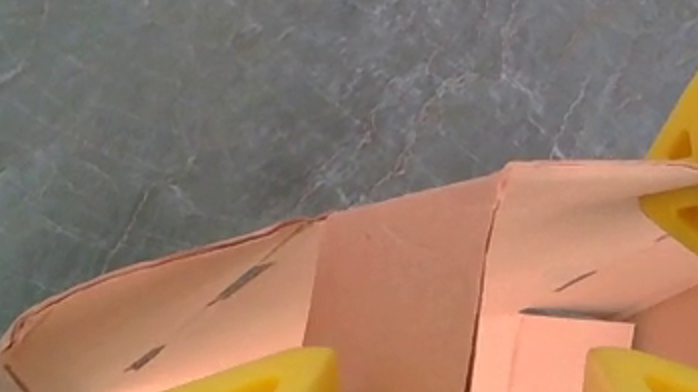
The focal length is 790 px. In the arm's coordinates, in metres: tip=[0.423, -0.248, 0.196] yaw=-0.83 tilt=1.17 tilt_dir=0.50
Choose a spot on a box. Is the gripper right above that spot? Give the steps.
Box: pixel (403, 292)
Where the gripper would land: (460, 382)
Error right in the image ≈ -0.008 m
Error up in the image ≈ 0.009 m
Image right, in the arm's axes = (cos(yaw), sin(yaw)) = (cos(-0.83), sin(-0.83)) = (0.675, -0.738)
Image up, in the arm's axes = (-sin(yaw), cos(yaw)) = (0.738, 0.675)
Move = error right * image right + error up * image up = -0.008 * (0.675, -0.738) + 0.009 * (0.738, 0.675) = (0.001, 0.012) m
Target = tip + move = (0.423, -0.248) + (0.001, 0.012) = (0.424, -0.236) m
Distance to move = sqrt(0.001^2 + 0.012^2) = 0.012 m
Lined up (within 0.02 m)? 0.012 < 0.02, so yes
